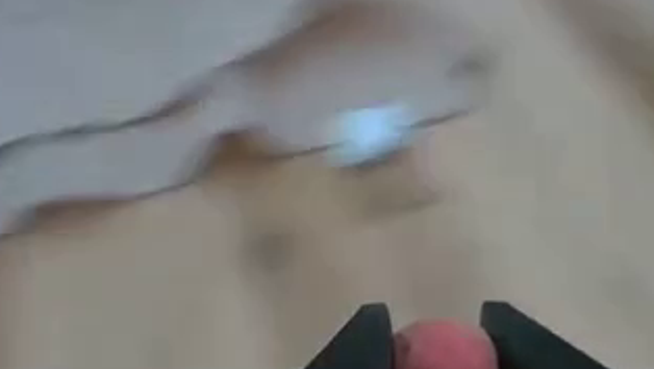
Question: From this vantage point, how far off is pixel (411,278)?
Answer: It's roughly 9.4 in from the lens.

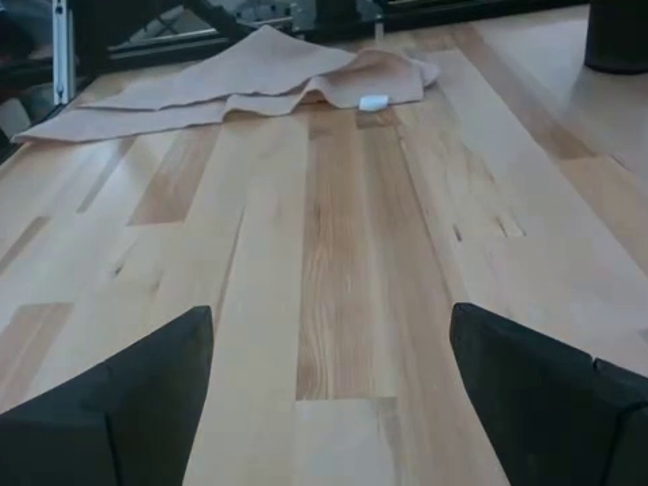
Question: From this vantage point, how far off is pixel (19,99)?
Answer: It's roughly 23.2 in from the lens.

